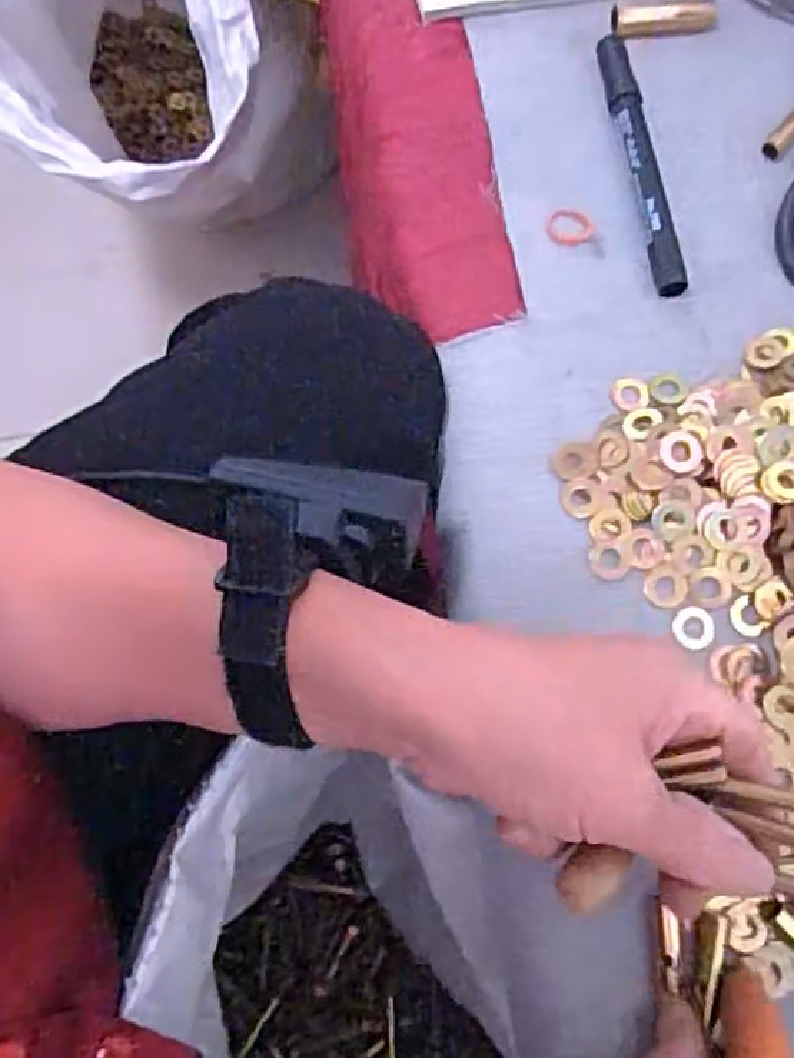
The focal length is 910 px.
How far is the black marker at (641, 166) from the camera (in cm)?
42.0
